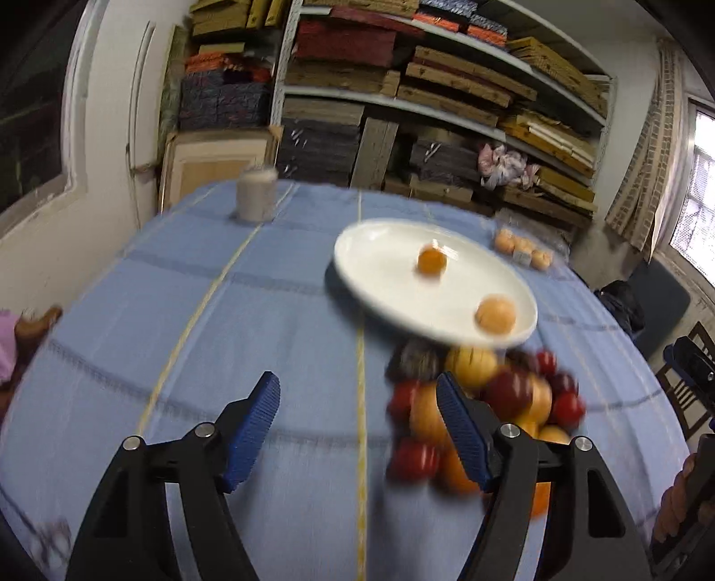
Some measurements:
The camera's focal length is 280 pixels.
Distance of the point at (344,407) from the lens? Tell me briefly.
Along the camera's viewing axis, the point at (344,407) is 7.5 inches out.
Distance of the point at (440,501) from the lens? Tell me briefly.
Along the camera's viewing axis, the point at (440,501) is 5.6 inches out.
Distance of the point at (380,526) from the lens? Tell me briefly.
Along the camera's viewing axis, the point at (380,526) is 4.9 inches out.
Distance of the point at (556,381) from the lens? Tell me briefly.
Along the camera's viewing axis, the point at (556,381) is 8.1 inches out.
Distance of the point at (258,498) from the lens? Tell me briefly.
Along the camera's viewing axis, the point at (258,498) is 5.0 inches out.
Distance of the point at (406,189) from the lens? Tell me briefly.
Along the camera's viewing axis, the point at (406,189) is 51.7 inches out.
